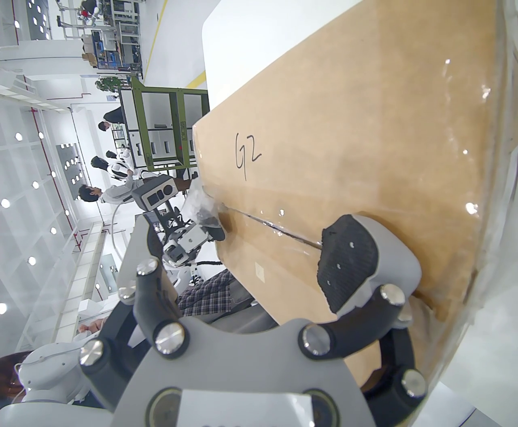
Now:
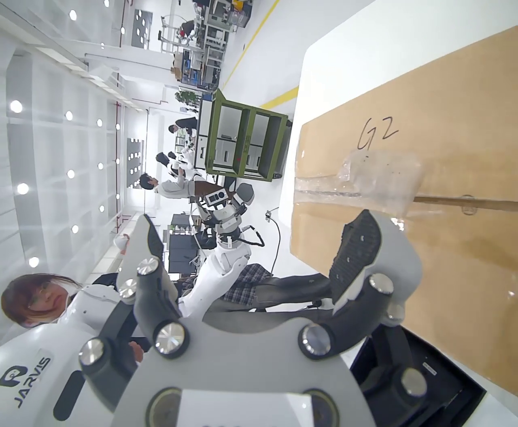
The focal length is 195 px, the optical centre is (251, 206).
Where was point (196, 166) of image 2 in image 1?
[136, 166]
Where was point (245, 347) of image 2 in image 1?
on the gripper
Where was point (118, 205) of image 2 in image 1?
[71, 221]
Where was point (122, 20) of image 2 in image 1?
[13, 12]
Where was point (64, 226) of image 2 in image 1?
[19, 261]
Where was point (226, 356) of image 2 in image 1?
on the gripper
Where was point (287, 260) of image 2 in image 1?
hidden
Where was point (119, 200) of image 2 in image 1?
[69, 216]
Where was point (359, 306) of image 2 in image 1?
on the gripper
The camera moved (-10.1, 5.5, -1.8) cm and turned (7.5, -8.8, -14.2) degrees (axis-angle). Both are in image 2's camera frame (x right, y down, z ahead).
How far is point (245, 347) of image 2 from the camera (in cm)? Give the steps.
Same point in image 1: it moves with the camera, so can't triangulate
Depth ~ 5.6 cm
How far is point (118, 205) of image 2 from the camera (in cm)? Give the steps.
Same point in image 1: (71, 221)
Lens distortion: too large to triangulate
Depth ~ 580.3 cm
